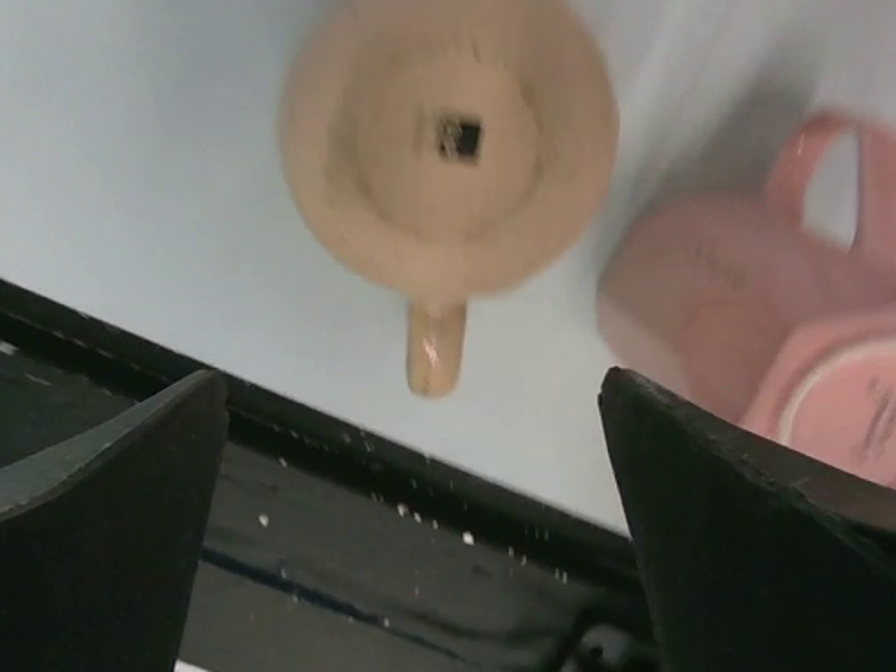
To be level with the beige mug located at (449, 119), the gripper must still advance 62 mm.
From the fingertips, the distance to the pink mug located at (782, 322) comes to 95 mm.
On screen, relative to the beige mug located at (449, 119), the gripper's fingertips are lower.
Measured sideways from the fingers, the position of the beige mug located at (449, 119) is 9 mm to the right.
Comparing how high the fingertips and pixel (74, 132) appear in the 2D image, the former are lower.
